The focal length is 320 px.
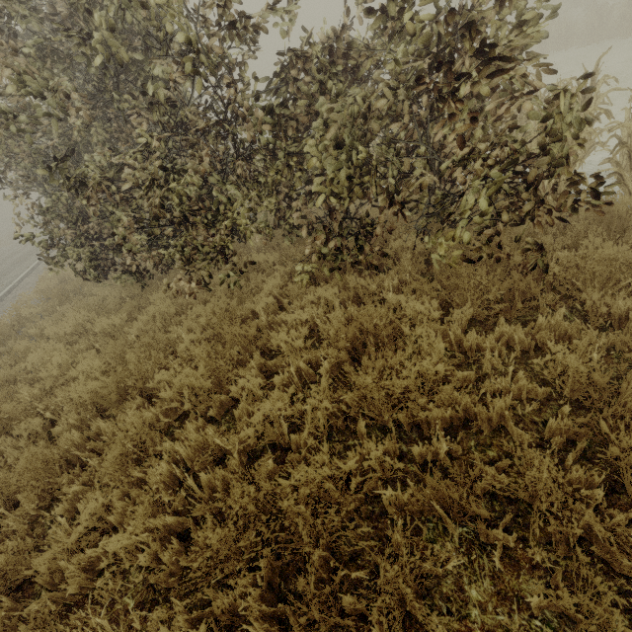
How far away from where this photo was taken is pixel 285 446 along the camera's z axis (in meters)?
3.37

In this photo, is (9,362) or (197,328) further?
(9,362)

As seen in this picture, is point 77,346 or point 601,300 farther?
point 77,346

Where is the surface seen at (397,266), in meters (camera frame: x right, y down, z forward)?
(1.35, -0.82, 5.23)

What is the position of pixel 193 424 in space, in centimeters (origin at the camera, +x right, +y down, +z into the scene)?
(-142, 125, 364)

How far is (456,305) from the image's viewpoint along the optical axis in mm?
4008

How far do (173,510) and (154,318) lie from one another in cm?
406

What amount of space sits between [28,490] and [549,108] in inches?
273

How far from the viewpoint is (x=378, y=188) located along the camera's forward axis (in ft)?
12.1

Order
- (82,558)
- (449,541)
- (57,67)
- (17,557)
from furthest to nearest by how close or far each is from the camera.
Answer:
(57,67)
(17,557)
(82,558)
(449,541)

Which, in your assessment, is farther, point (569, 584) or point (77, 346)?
point (77, 346)

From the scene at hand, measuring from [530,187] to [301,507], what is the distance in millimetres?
3895

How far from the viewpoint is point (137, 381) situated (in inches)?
178

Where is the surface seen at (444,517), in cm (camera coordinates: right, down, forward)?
(91, 142, 222)

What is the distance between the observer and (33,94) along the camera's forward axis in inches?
141

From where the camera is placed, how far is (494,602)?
6.55ft

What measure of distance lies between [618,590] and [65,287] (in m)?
12.4

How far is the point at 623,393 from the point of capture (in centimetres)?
244

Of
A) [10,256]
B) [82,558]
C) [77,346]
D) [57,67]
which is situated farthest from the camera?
[10,256]

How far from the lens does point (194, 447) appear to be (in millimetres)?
3400

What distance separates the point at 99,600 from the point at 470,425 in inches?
143

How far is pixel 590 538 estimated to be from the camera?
6.78 ft

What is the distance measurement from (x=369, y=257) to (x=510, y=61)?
2.82 m
